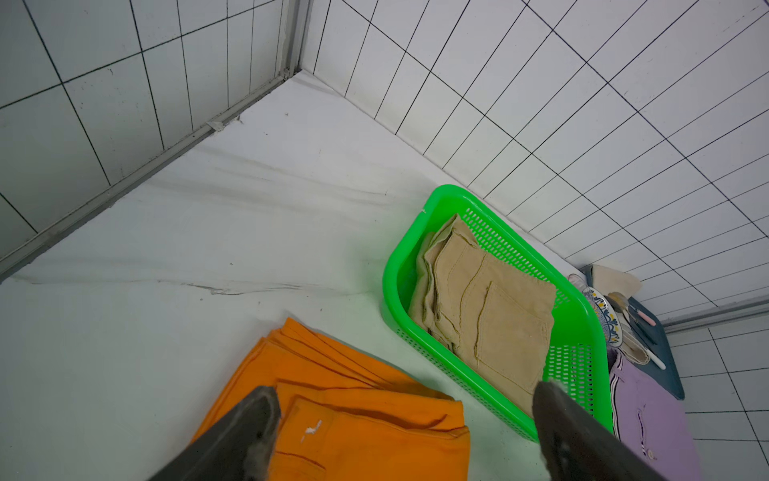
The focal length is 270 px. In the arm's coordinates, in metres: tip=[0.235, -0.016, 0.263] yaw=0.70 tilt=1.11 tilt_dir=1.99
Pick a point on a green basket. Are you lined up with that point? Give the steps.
Green basket: pixel (575, 364)
Spot straight below the gripper: (271, 412)
Error right in the image ≈ 0.400 m
Error up in the image ≈ 0.058 m
Image right, in the arm's axes = (cos(yaw), sin(yaw)) = (cos(0.70), sin(0.70)) = (0.765, 0.644)
Image up, in the arm's axes = (-sin(yaw), cos(yaw)) = (-0.644, 0.765)
Move = error right × image right + error up × image up = 0.400 × (0.765, 0.644) + 0.058 × (-0.644, 0.765) = (0.269, 0.302) m
Goal = tip + move = (0.235, -0.016) + (0.269, 0.302) = (0.504, 0.286) m
Length of the move = √(0.269² + 0.302²) = 0.404 m
Lined up (within 0.02 m)? 0.404 ≥ 0.02, so no
